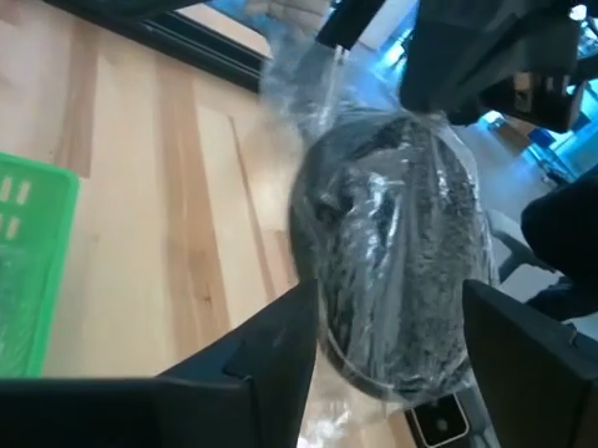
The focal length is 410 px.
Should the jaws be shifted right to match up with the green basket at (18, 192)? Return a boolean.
false
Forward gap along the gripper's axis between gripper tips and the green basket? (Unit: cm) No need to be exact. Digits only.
10
